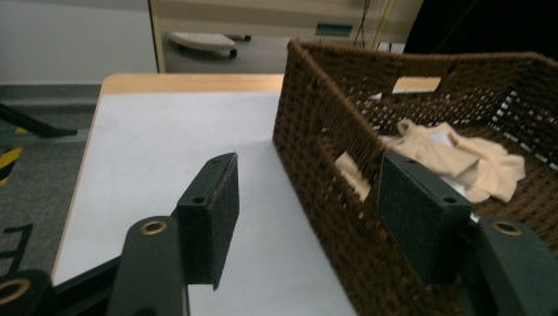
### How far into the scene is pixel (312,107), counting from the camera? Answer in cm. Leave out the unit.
24.9

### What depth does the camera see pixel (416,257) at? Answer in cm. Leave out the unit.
7.9

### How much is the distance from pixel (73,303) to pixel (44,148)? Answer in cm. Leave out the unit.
139.6

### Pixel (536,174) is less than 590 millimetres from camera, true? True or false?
True.

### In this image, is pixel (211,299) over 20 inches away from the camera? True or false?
False.

